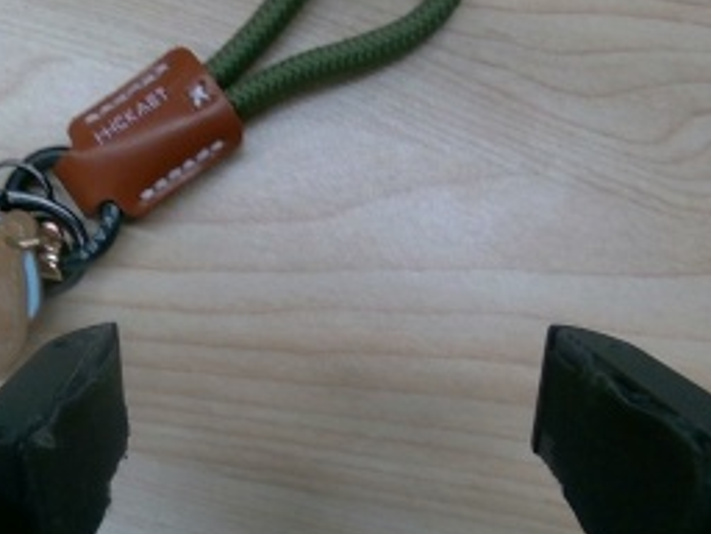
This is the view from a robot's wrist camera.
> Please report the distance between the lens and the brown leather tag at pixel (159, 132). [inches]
5.0 in
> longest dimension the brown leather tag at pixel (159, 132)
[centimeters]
3.8 cm
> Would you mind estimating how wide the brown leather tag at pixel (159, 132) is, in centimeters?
2.4 cm
